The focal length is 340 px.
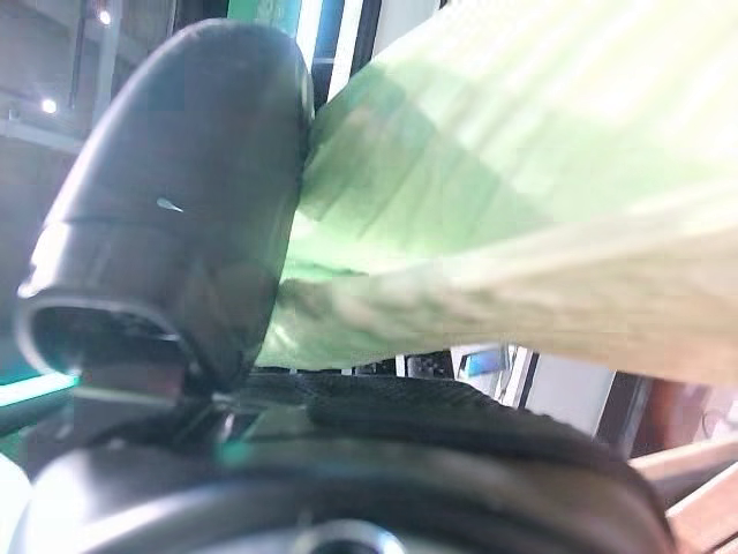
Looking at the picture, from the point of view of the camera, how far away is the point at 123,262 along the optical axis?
49 millimetres

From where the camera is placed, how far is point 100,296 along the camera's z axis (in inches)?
1.87

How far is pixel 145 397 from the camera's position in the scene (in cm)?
5.1

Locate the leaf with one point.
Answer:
[520,174]

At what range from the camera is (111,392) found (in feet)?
0.165
